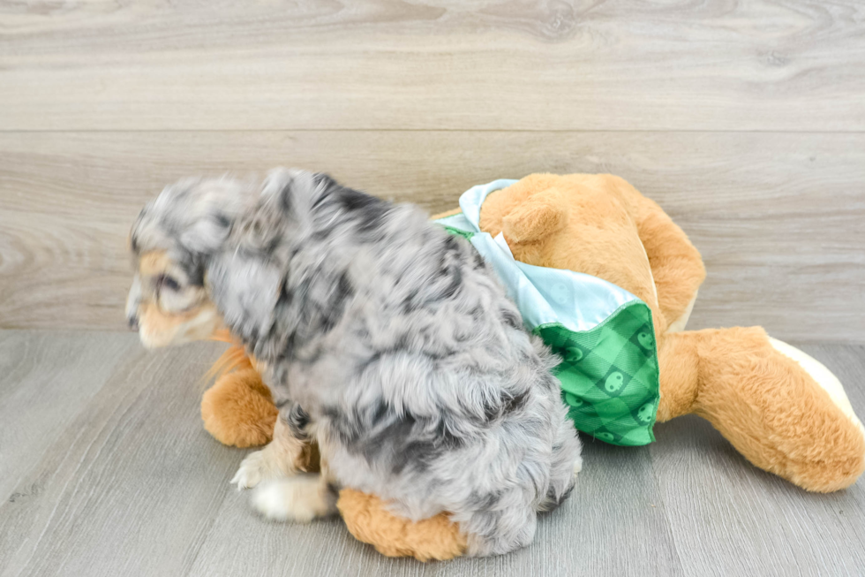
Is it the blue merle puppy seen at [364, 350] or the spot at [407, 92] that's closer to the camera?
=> The blue merle puppy seen at [364, 350].
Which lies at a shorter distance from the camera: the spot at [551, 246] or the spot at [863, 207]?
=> The spot at [551, 246].
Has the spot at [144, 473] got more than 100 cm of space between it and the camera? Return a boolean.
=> False
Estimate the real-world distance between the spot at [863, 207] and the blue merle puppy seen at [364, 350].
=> 41.0 cm.
